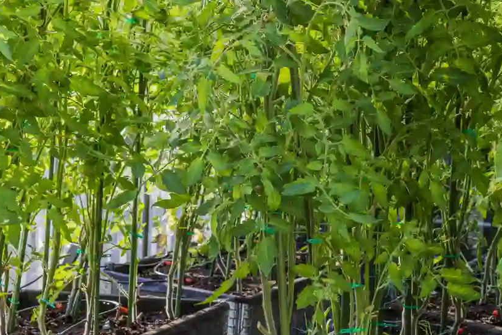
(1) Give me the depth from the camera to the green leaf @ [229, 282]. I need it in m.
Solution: 2.43
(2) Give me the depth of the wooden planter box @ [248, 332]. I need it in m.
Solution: 3.61
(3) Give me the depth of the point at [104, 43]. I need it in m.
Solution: 2.74
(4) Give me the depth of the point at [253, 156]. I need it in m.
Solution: 2.27
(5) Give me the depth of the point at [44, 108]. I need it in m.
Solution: 2.56
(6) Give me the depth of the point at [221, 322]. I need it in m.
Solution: 3.50
